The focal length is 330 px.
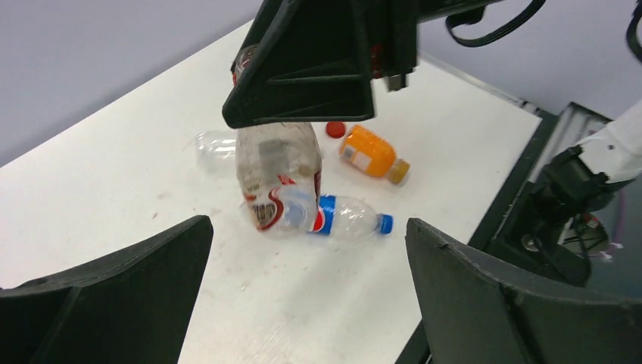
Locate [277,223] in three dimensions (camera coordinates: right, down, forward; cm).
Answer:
(-3.1, 2.8, 24.5)

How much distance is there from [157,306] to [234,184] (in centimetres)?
47.8

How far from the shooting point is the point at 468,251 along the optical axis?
101 millimetres

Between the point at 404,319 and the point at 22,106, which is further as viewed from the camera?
the point at 22,106

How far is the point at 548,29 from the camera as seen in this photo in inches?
25.05

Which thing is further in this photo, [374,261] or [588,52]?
[588,52]

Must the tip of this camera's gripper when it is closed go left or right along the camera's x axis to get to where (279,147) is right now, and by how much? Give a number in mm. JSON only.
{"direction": "left", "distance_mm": 20}

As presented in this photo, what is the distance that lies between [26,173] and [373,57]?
0.678 metres

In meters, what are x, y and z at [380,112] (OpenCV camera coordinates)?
(0.126, -0.151, 0.673)

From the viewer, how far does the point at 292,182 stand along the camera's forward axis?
0.725 ft

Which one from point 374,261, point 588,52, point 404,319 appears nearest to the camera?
point 404,319

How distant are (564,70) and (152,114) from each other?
84.2 cm

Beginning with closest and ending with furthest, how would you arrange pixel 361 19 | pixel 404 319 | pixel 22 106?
1. pixel 361 19
2. pixel 404 319
3. pixel 22 106

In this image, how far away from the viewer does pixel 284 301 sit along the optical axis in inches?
18.37

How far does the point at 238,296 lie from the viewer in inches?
18.41

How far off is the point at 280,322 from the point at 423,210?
0.294 meters

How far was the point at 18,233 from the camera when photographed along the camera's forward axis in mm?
504

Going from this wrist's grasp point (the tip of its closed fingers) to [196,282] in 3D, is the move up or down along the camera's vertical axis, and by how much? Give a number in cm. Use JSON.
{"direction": "down", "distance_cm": 2.3}

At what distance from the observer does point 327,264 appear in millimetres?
499

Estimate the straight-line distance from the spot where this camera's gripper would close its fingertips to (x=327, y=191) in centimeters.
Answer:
41.9

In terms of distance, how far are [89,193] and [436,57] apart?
0.802 meters

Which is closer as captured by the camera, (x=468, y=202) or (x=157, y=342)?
(x=157, y=342)

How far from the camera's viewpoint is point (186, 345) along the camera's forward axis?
1.416ft

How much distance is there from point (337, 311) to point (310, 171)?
0.307 meters

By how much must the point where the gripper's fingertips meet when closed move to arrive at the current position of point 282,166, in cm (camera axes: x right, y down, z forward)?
(-1.8, -2.9, 6.3)

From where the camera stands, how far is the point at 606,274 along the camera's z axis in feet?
1.656

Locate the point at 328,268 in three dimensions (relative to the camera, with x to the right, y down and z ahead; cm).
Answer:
(1.5, 12.4, 49.6)
